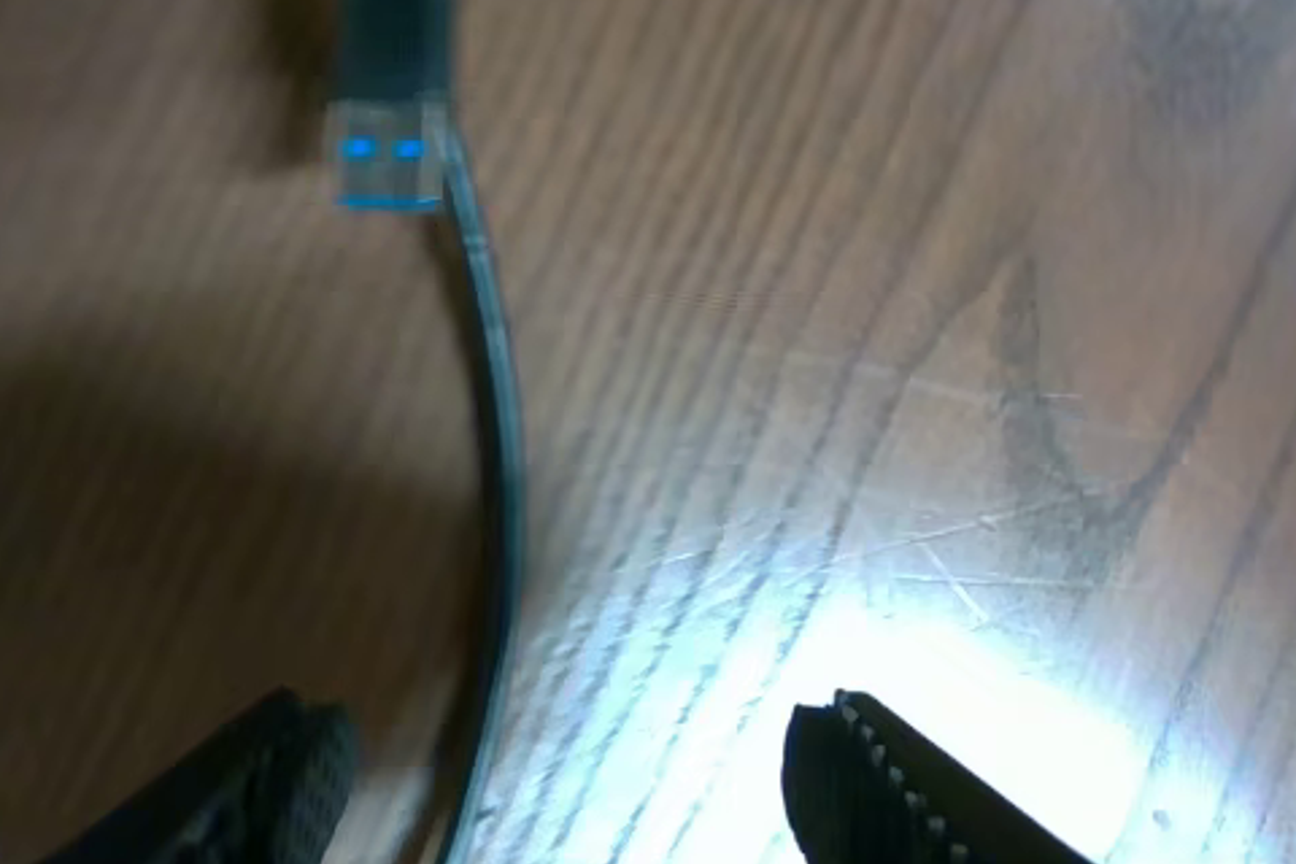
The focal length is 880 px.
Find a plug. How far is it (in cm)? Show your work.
Position in the image: (387, 130)
Edge pixels: (336, 77), (449, 84)
Span in the image = sqrt((449 - 336)^2 + (84 - 77)^2) = 113 px
True span: about 1.5 cm
Distance = focal length * true span / span in the image = 880 * 1.5 / 113 = 11.7 cm
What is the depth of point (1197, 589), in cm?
16.4
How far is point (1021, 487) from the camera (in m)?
0.155
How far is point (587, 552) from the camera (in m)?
0.136
